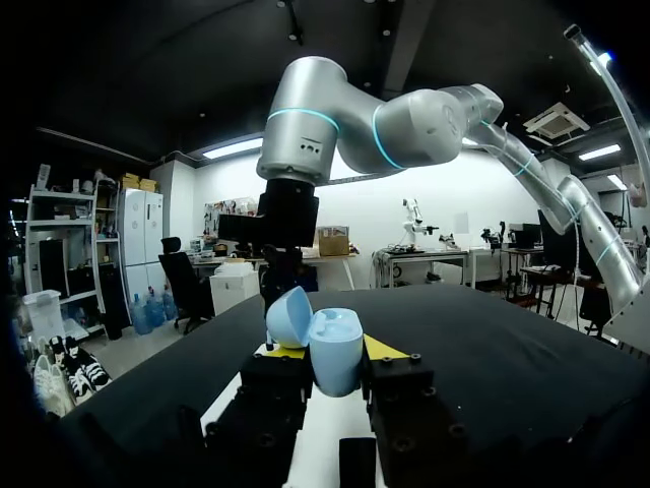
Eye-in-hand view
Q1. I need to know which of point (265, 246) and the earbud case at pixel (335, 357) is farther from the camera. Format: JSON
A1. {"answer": "point (265, 246)"}

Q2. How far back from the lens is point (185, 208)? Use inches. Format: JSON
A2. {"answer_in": 119.0}

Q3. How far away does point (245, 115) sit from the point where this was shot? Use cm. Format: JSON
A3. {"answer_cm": 261.1}

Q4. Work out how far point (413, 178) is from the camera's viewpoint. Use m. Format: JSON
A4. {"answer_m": 2.951}

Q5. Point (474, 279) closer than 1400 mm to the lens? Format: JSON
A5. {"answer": false}

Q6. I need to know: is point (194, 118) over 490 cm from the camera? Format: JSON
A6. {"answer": false}

